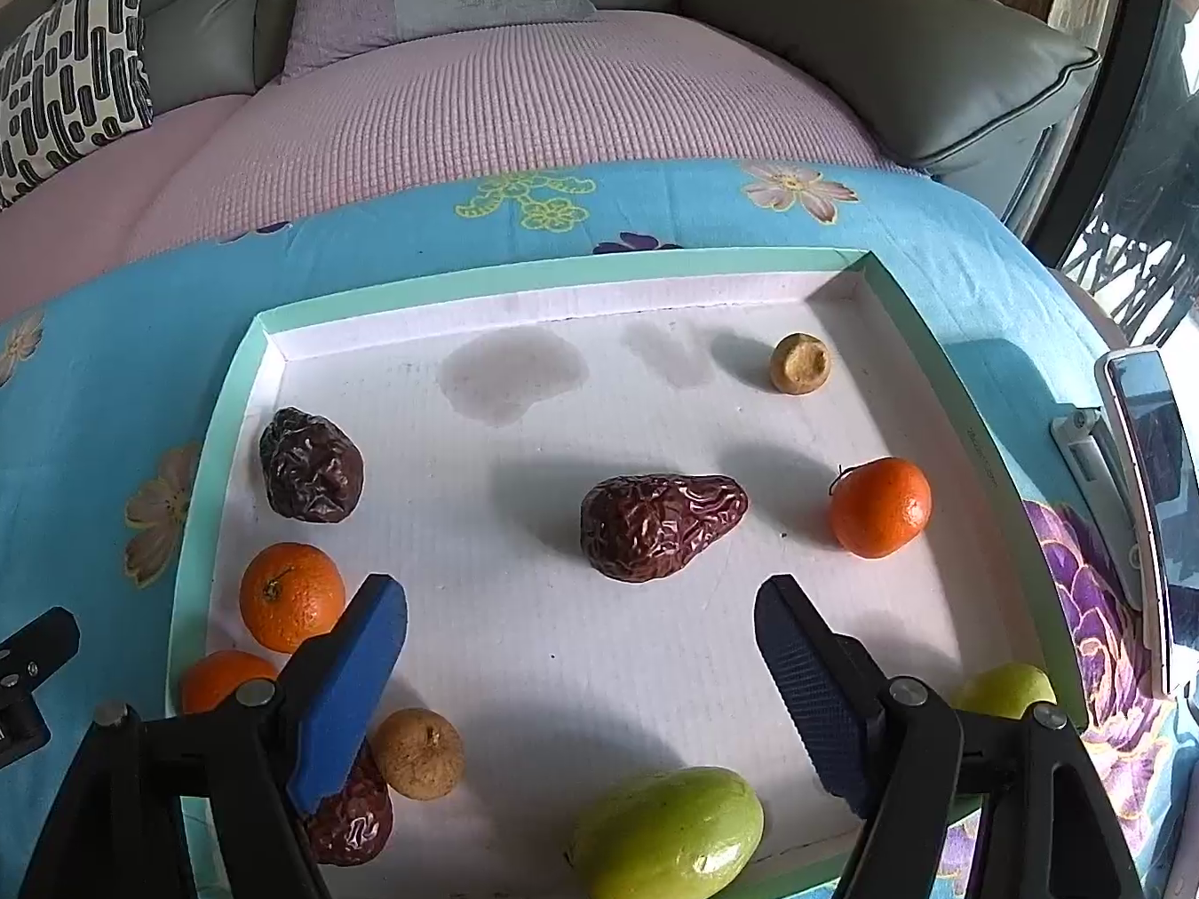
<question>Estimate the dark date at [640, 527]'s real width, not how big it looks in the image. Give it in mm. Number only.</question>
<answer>30</answer>
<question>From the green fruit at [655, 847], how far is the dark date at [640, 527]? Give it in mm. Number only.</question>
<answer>87</answer>
